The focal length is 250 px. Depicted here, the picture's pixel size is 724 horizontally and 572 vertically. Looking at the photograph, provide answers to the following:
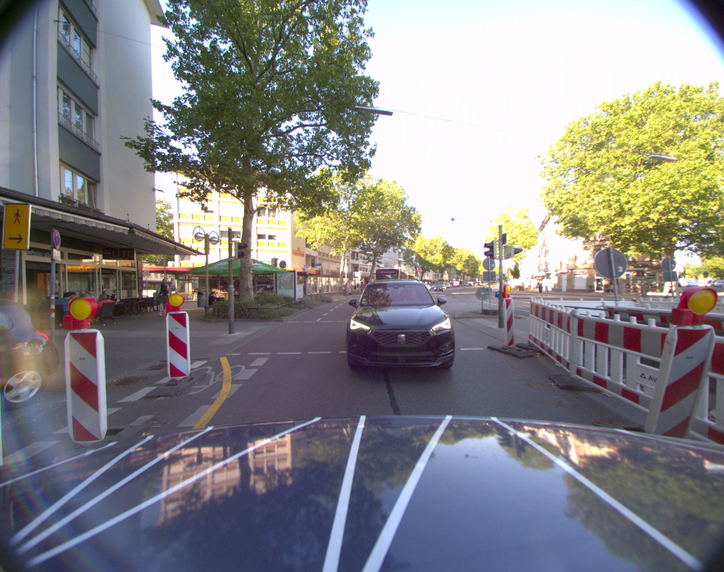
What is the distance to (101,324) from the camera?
9.83m

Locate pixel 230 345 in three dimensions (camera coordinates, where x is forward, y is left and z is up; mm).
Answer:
(7236, 3777, -1595)

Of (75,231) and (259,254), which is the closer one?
(75,231)

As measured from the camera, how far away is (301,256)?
3544cm

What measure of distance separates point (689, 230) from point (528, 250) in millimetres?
23031

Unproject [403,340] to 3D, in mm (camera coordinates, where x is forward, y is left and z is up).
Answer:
(3620, -570, -730)

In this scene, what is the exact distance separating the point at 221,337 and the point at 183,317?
6.90 m

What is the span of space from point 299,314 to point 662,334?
1222cm

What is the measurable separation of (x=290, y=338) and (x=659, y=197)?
31.5 meters

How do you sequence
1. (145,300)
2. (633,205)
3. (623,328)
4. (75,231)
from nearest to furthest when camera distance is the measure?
(623,328), (75,231), (145,300), (633,205)

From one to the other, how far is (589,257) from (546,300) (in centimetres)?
2647

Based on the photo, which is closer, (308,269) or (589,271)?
(308,269)

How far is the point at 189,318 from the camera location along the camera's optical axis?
12.5m

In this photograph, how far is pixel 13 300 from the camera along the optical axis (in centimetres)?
805

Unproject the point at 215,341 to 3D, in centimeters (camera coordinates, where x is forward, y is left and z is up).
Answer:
(762, 444, -157)

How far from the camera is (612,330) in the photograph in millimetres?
3034

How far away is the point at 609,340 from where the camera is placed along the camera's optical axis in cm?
303

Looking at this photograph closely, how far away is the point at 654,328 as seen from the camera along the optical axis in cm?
364

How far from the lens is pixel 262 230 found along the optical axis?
104 feet

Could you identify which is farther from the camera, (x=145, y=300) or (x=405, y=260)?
(x=405, y=260)

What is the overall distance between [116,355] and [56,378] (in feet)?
17.3

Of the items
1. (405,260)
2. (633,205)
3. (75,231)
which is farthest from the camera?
(405,260)

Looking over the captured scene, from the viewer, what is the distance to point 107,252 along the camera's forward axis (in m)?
12.1
